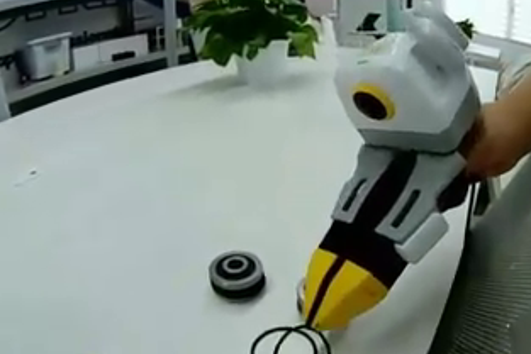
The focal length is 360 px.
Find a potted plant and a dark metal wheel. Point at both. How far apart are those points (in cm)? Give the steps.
Potted plant: pixel (251, 26), depth: about 81.7 cm
Dark metal wheel: pixel (236, 275), depth: about 26.1 cm
Gap across the image: about 50.3 cm
Depth gap = 81.7 - 26.1 = 55.6 cm
Distance = sqrt(gap across the image^2 + depth gap^2) = sqrt(50.3^2 + 55.6^2) = 75.0 cm
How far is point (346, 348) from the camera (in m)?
0.228
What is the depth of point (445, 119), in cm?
18.2
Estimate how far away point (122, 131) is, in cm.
61.3
